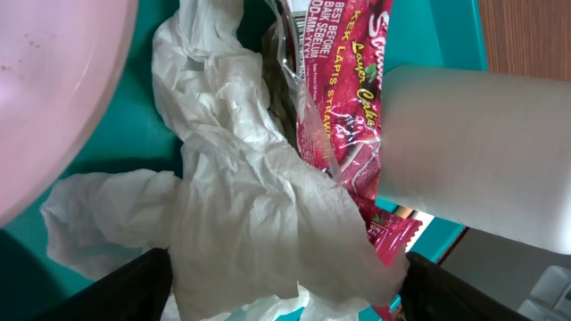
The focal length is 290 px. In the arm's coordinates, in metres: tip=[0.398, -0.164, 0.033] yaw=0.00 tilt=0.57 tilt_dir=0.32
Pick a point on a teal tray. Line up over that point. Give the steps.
Teal tray: pixel (434, 32)
Going straight down, the gripper lands at: (283, 263)
Error right in the picture ≈ 0.115 m
Error up in the picture ≈ 0.084 m
Picture right, in the arm's axes = (cos(yaw), sin(yaw)) = (cos(0.00), sin(0.00)) = (1.000, 0.000)
Picture up, in the arm's axes = (-sin(yaw), cos(yaw)) = (0.000, 1.000)
Move = error right × picture right + error up × picture up = 0.115 × (1.000, 0.000) + 0.084 × (0.000, 1.000) = (0.115, 0.084) m
Target = tip + move = (0.398, -0.164) + (0.115, 0.084) = (0.513, -0.080) m
Length of the move = √(0.115² + 0.084²) = 0.142 m
Lined up to begin with (within 0.02 m)? 0.142 ≥ 0.02, so no
